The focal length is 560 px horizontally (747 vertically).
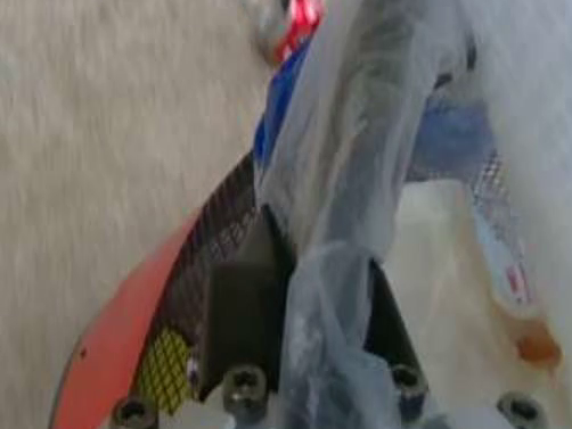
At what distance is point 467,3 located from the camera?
0.13m

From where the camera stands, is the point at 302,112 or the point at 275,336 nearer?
the point at 275,336

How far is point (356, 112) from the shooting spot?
0.389ft

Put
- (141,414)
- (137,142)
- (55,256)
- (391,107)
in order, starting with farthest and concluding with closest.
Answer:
(137,142) > (55,256) > (391,107) > (141,414)

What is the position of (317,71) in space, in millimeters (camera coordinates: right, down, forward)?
(7, -25, 134)

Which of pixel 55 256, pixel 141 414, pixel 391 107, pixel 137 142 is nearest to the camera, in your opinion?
pixel 141 414

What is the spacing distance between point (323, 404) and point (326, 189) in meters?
0.04

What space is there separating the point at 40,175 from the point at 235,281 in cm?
33.1

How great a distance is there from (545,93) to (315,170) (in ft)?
0.15

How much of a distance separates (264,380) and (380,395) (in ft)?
0.07

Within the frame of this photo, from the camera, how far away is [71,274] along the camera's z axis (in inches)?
15.26

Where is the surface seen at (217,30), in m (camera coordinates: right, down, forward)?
(-0.066, -0.130, 0.529)

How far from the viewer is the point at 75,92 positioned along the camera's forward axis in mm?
435

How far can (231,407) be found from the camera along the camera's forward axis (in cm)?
9.5

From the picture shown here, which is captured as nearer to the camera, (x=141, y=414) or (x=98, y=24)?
(x=141, y=414)

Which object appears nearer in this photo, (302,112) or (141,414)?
(141,414)

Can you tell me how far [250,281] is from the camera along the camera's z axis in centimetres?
11.7

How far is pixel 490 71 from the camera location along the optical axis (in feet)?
0.42

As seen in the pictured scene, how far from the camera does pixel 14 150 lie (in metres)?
0.40

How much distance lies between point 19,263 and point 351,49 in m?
0.32

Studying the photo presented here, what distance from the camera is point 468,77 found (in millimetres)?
136

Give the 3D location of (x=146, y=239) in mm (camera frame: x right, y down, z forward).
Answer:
(-109, 14, 425)
